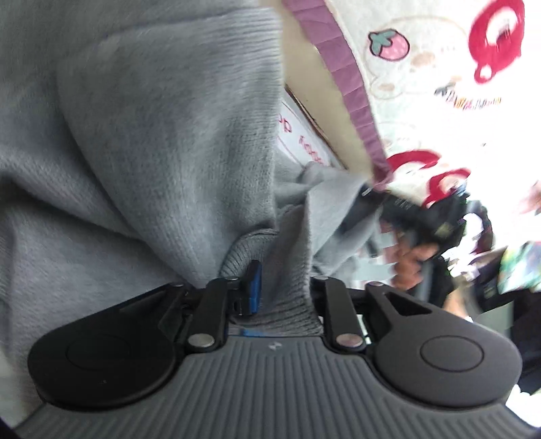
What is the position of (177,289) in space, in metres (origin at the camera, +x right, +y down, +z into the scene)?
(-0.038, 0.027, 0.090)

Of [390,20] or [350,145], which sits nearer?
[390,20]

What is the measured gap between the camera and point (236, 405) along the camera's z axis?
1.58 inches

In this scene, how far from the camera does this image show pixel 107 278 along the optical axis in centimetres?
13.3

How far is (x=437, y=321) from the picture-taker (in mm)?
62

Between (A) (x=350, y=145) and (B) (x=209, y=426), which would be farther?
(A) (x=350, y=145)

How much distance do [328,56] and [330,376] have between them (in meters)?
0.488

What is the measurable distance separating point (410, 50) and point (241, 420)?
55.7 centimetres

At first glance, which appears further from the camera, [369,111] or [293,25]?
[369,111]

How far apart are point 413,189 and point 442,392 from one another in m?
0.932

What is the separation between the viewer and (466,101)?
0.464 metres

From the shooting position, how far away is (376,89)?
0.465 m

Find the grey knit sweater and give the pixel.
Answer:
(162, 142)

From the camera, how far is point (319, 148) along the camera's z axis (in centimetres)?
61.5

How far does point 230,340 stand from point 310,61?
0.479m

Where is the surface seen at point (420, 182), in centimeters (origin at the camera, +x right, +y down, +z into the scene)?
(53.1, -14.0, 80.1)

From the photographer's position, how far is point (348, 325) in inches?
2.71

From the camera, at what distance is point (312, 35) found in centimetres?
34.2
